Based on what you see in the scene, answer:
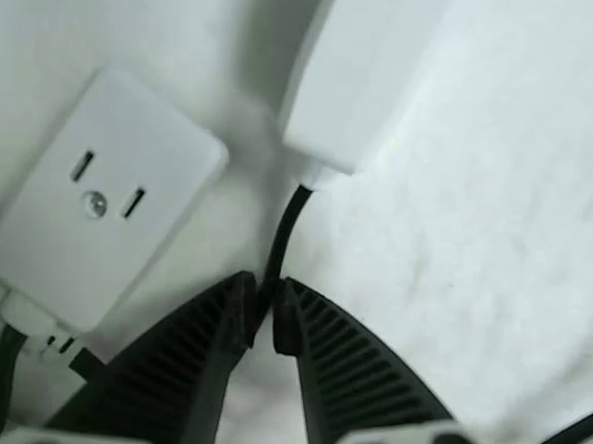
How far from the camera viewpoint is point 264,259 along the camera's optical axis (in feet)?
0.387

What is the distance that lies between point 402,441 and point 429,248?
0.148 ft

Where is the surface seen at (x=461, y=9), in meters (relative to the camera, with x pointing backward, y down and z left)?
(-0.101, -0.042, -0.032)

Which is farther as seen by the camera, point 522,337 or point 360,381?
point 522,337

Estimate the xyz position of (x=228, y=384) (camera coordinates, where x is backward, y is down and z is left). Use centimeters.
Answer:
(-12.1, 3.9, 1.6)

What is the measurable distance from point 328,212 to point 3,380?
89mm

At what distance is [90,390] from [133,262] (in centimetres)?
3.3

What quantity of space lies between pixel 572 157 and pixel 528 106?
14 mm

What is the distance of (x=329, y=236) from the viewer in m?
0.112

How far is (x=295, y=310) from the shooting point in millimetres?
109

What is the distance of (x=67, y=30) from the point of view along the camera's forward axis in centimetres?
10.9

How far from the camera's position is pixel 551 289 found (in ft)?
0.370

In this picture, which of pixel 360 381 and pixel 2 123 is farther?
pixel 2 123

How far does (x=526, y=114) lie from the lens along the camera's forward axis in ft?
0.344

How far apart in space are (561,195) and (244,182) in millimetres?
67

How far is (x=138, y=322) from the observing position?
12.2 cm

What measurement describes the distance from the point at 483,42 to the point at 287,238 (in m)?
0.057

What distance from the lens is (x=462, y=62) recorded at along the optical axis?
103 millimetres

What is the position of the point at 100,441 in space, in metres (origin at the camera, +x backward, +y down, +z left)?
(-0.075, 0.033, 0.030)

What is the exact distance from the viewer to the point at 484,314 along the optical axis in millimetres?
114
